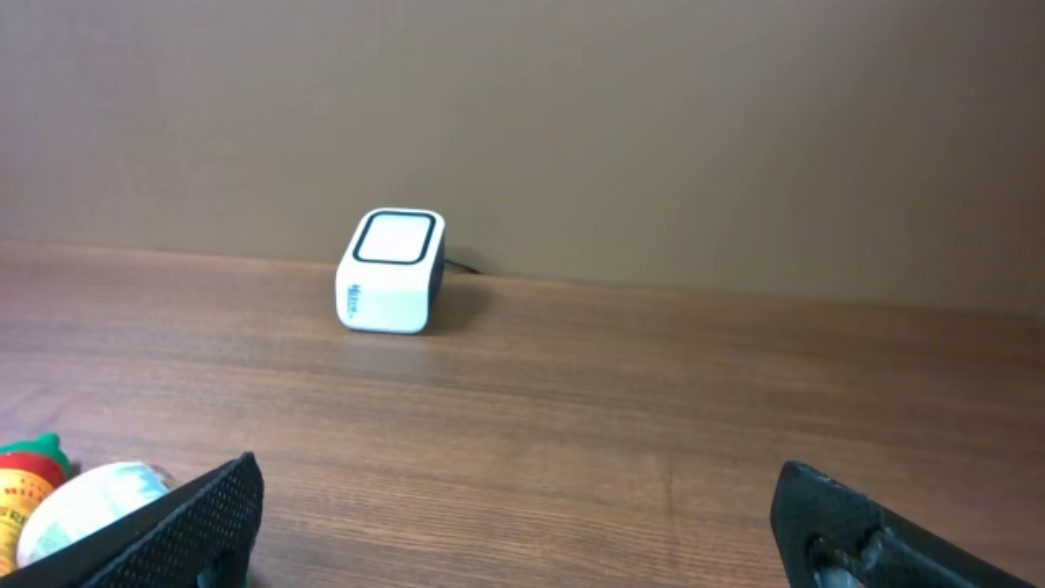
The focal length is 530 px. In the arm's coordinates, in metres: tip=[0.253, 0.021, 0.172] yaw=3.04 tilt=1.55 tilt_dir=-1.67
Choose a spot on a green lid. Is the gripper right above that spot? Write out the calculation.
Green lid: pixel (44, 443)
Where the gripper would land: below the image
Gap right in the image ≈ -0.277 m
Gap up in the image ≈ 0.171 m
Image right, in the arm's axes = (cos(yaw), sin(yaw)) = (cos(3.04), sin(3.04)) = (-0.995, 0.101)
Image up, in the arm's axes = (-sin(yaw), cos(yaw)) = (-0.101, -0.995)
Move = gap right × image right + gap up × image up = -0.277 × (-0.995, 0.101) + 0.171 × (-0.101, -0.995) = (0.258, -0.198) m
Goal = tip + move = (0.253, 0.021) + (0.258, -0.198) = (0.511, -0.177) m
Length of the move = √(0.258² + (-0.198)²) = 0.325 m
Lined up (within 0.02 m)? 0.325 ≥ 0.02, so no
